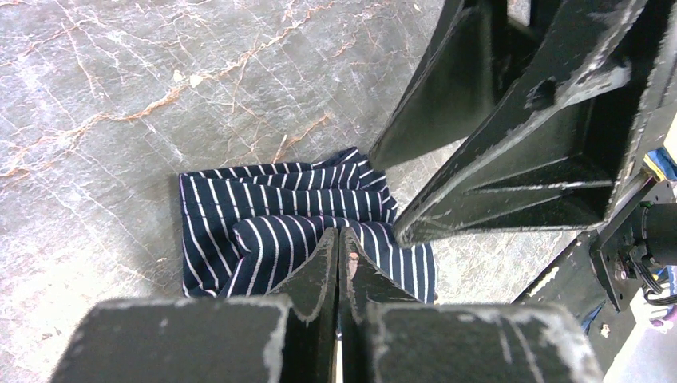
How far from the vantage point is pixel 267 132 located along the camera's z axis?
6.87 inches

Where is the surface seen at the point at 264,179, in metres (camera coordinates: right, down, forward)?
(-0.037, -0.006, 0.162)

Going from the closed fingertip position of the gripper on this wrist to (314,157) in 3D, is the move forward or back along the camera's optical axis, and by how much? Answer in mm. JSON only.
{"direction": "forward", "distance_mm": 37}

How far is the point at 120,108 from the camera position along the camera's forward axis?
0.14 meters

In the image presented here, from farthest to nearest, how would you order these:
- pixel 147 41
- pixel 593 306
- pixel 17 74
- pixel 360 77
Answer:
pixel 593 306 → pixel 360 77 → pixel 147 41 → pixel 17 74

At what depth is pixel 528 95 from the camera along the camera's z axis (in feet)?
0.34

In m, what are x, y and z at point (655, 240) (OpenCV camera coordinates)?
(0.302, 0.047, 0.331)

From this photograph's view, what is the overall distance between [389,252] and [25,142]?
148 millimetres

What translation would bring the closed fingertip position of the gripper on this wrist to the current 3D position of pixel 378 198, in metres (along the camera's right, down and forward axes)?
(0.020, -0.016, 0.029)

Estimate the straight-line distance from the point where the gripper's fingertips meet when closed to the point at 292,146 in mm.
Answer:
59

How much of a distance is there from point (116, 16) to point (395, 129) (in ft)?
0.44

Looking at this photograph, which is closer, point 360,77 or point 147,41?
point 147,41

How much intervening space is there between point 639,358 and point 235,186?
42.4cm

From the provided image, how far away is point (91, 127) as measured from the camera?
0.452ft

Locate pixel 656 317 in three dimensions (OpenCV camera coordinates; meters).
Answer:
(0.332, 0.132, 0.363)

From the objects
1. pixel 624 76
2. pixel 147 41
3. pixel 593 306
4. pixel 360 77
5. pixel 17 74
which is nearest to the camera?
pixel 624 76

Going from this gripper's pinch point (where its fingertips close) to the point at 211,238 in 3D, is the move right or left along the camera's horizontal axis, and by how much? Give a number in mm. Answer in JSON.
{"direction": "left", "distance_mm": 53}

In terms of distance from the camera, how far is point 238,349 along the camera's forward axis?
3.1 centimetres

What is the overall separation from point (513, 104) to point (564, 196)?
5.5 centimetres

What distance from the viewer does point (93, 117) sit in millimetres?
138

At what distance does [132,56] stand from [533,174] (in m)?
0.17

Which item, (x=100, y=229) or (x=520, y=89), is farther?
(x=100, y=229)

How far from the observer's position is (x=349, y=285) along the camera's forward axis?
0.09m

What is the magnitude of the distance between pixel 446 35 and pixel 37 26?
16.3 centimetres

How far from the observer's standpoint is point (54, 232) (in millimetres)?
129

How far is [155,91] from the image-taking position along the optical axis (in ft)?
0.49
